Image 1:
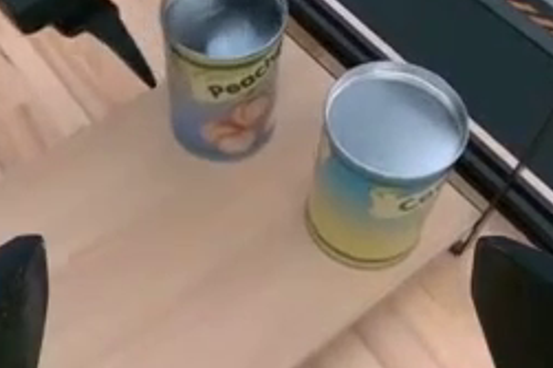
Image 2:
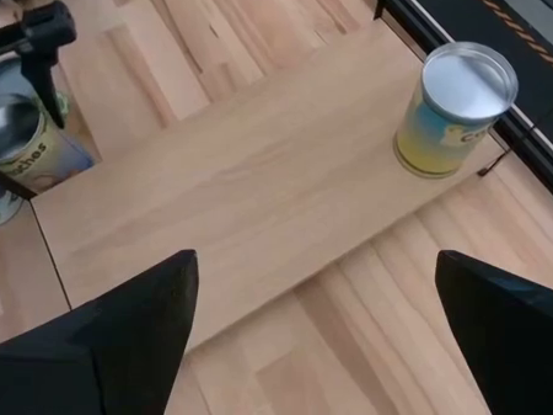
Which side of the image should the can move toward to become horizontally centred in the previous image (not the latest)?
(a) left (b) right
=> (a)
